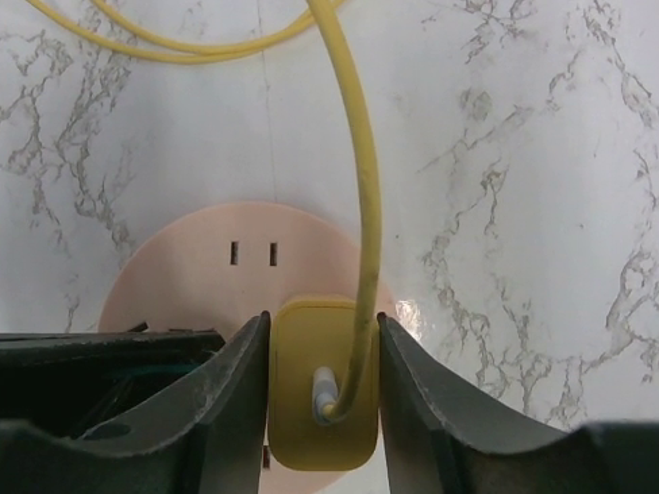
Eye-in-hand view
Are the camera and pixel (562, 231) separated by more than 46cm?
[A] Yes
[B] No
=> B
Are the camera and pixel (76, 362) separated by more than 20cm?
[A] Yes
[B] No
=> B
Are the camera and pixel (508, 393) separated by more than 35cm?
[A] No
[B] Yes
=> A
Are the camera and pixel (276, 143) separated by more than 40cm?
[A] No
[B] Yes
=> A
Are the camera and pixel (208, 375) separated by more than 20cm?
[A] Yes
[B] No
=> B
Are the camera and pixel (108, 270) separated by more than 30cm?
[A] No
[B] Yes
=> A
